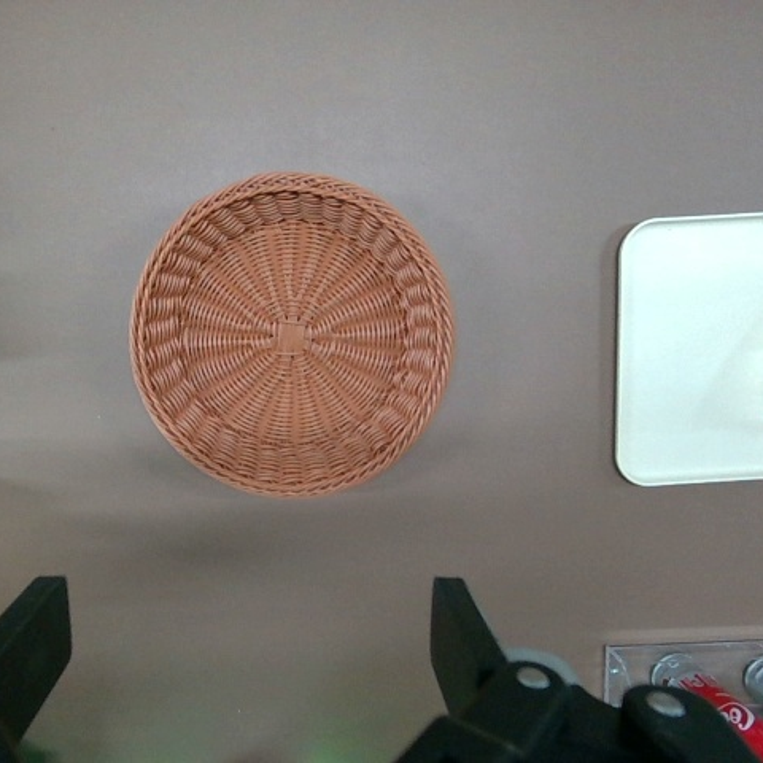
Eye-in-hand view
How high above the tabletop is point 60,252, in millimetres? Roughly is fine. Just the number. 0
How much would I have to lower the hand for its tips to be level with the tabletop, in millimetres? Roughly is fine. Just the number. 461
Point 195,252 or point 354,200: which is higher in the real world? point 354,200
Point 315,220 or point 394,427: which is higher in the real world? point 394,427
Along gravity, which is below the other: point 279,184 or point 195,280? point 195,280
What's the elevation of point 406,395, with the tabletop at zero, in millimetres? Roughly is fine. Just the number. 33
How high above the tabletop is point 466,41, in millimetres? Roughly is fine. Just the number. 0
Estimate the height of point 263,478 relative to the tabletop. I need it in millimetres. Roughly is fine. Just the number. 48
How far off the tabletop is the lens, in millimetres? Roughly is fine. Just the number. 615
